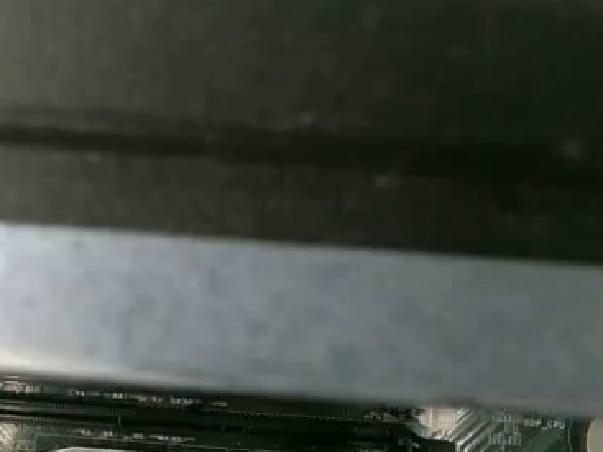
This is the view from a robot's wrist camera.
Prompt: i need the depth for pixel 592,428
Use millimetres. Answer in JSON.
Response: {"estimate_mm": 182}

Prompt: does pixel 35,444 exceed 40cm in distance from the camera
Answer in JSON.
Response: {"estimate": false}

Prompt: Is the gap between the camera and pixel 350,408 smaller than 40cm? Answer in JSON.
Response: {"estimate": true}

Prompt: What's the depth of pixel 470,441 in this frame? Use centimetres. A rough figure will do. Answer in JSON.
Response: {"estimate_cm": 18}

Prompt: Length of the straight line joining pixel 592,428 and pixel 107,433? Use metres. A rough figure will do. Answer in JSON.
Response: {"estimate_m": 0.13}

